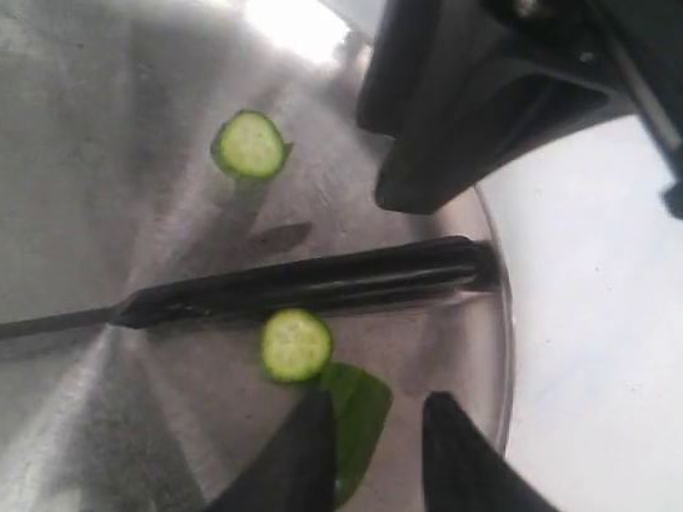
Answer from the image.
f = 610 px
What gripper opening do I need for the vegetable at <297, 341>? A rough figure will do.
Measured across, the vegetable at <297, 341> comes to 0.02 m.

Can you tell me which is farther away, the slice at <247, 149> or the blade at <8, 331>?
Ranking the slice at <247, 149> and the blade at <8, 331> by depth, the farther comes out as the slice.

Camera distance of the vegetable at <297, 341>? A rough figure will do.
By my estimate, the vegetable at <297, 341> is 0.21 m from the camera.

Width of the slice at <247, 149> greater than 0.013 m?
Yes.

